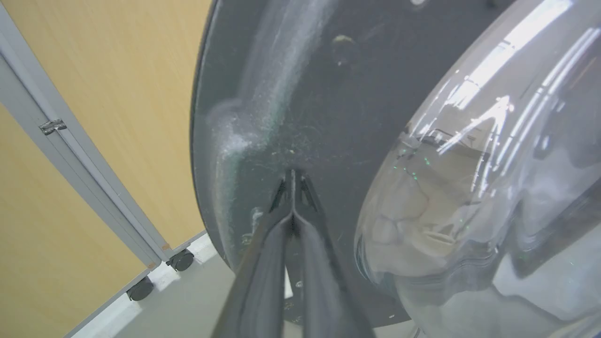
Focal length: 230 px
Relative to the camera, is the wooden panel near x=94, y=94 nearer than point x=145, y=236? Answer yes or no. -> Yes.
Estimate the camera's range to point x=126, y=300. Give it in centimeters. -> 65 centimeters.
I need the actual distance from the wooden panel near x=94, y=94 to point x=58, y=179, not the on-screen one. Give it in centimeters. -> 20 centimeters.
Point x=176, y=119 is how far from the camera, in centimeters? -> 62 centimeters.
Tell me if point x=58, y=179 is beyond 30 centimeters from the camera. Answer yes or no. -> Yes.
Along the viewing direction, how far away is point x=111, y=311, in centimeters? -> 63 centimeters.
